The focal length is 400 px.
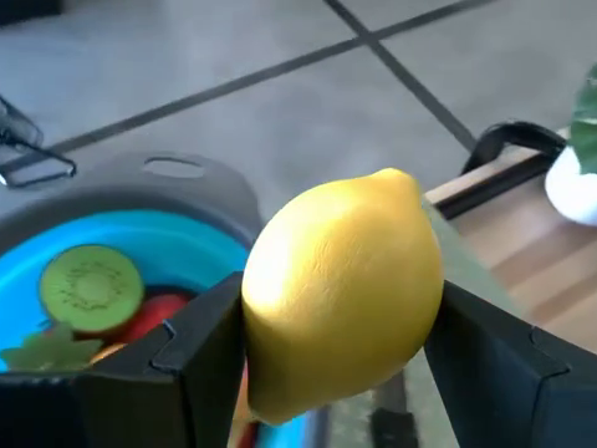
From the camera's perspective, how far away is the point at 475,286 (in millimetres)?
265

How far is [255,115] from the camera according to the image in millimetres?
1818

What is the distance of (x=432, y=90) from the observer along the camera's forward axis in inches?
74.27

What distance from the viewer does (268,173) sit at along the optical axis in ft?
5.360

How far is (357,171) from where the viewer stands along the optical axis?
5.359ft

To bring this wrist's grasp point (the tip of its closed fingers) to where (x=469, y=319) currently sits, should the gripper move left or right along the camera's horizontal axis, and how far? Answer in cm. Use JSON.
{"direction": "right", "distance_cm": 2.4}

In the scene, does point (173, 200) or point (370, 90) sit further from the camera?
point (370, 90)

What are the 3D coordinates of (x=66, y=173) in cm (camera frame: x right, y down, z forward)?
(-91.7, -19.9, 157.3)

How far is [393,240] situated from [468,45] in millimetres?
2333

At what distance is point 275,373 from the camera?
3.32 inches

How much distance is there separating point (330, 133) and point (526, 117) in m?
0.878

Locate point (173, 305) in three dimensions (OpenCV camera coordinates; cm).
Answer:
(-7.1, 4.6, 22.8)

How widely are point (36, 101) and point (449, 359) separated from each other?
2243 millimetres

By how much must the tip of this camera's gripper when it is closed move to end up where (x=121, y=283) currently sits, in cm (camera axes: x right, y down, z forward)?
(-10.2, 1.1, 9.9)

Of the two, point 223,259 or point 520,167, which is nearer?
point 223,259

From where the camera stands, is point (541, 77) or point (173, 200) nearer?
point (173, 200)

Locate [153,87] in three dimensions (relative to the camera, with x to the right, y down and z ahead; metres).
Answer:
(-0.690, -0.648, 1.905)

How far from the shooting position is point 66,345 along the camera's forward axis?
18.2 cm

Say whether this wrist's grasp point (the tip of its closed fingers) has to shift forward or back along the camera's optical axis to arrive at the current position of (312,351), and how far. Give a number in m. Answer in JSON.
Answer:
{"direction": "back", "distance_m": 0.030}

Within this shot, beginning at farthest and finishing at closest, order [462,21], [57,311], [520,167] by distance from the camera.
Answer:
[462,21], [520,167], [57,311]

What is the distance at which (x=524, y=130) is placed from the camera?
1.594 feet

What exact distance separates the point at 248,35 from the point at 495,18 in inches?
52.66

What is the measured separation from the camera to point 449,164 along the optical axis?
5.404 ft

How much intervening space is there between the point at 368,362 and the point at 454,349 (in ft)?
0.061

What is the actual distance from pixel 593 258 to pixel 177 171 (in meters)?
0.454

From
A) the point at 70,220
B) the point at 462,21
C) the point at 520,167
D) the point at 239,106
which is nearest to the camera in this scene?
the point at 70,220

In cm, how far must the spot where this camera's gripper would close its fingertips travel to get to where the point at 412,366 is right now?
15.6
